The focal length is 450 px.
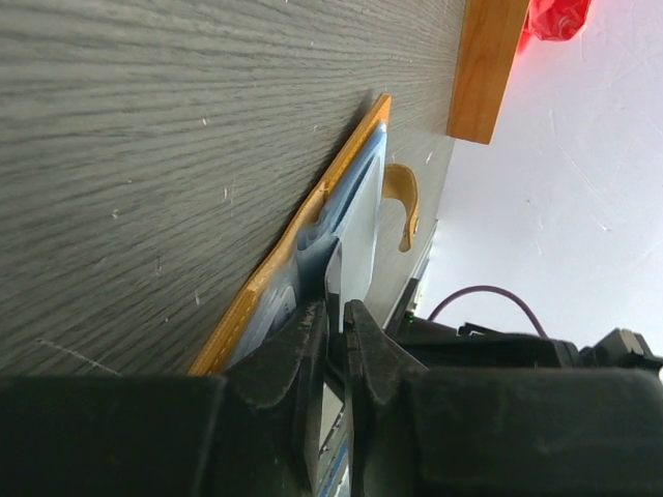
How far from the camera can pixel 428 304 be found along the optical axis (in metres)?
0.802

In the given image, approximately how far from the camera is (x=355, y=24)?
5.35 inches

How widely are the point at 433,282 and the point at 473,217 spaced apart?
13.8 cm

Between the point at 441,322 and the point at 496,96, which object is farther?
the point at 441,322

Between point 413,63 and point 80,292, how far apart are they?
8.42 inches

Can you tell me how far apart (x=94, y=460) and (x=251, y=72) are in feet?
0.249

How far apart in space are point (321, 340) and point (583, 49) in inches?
25.99

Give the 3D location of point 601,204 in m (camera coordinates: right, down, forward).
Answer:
(0.399, -0.065, 0.651)

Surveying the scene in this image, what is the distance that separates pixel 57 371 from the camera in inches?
2.43

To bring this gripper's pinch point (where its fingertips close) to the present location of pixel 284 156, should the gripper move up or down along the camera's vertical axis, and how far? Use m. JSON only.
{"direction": "up", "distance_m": 0.042}

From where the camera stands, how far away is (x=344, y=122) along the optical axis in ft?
0.496

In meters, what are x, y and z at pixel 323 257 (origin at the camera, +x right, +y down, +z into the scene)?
(-0.002, 0.003, 0.143)

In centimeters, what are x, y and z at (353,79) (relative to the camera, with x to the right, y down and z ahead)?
(0.7, -5.6, 14.8)

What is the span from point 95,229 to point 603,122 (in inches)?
28.16

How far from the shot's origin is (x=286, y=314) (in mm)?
132

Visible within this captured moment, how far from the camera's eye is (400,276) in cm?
44.5

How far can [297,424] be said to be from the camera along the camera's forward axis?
74 millimetres

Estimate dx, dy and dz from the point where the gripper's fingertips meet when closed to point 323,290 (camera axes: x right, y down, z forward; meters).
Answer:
(-0.003, -0.005, 0.000)

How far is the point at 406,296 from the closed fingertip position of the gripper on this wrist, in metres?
0.382

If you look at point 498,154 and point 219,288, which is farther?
point 498,154

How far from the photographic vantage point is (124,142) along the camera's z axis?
63mm

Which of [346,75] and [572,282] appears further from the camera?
[572,282]

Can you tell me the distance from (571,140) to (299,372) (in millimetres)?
684

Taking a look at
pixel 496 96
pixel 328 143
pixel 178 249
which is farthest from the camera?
pixel 496 96

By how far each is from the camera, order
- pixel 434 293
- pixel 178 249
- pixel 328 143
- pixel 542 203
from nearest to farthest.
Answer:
pixel 178 249
pixel 328 143
pixel 542 203
pixel 434 293

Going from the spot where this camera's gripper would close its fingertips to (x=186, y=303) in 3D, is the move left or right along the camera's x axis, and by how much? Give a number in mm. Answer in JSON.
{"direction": "left", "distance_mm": 29}

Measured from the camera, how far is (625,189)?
0.634 m
